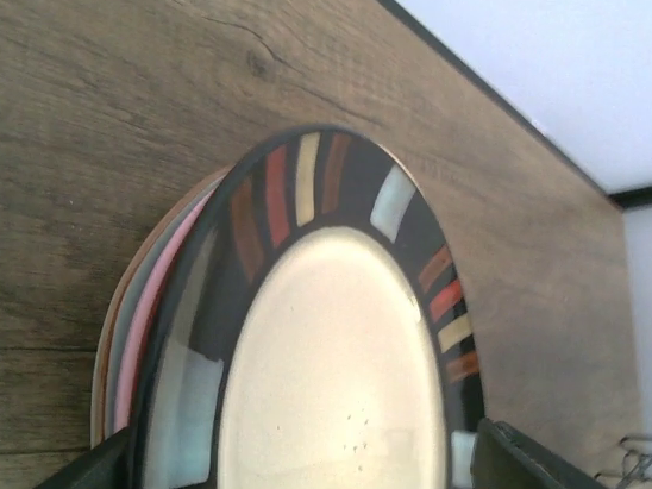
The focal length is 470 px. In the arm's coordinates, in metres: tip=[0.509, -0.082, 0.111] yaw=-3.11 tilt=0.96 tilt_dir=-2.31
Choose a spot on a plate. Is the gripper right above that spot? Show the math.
Plate: at (309, 411)
Going straight down, the gripper lands at: (124, 420)
Error right in the picture ≈ 0.041 m
Error up in the picture ≈ 0.004 m
Picture right, in the arm's axes = (cos(yaw), sin(yaw)) = (cos(-3.11), sin(-3.11)) = (-1.000, -0.032)
Picture up, in the arm's axes = (-sin(yaw), cos(yaw)) = (0.032, -1.000)
Move = error right · picture right + error up · picture up = 0.041 · (-1.000, -0.032) + 0.004 · (0.032, -1.000) = (-0.041, -0.005) m
New position = tip + move = (0.509, -0.082) + (-0.041, -0.005) = (0.468, -0.087) m
Length of the move = √((-0.041)² + (-0.005)²) = 0.041 m
Lined up (within 0.02 m)? 0.041 ≥ 0.02, so no
